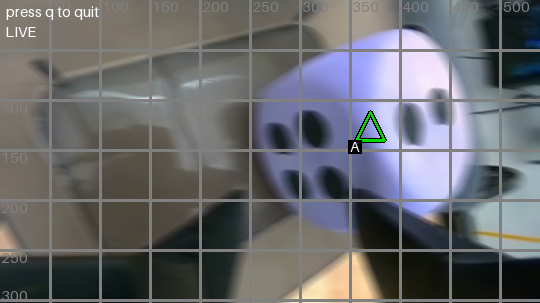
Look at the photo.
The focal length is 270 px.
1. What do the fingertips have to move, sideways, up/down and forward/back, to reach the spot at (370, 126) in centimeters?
right 2.6 cm, up 2.9 cm, forward 0.2 cm
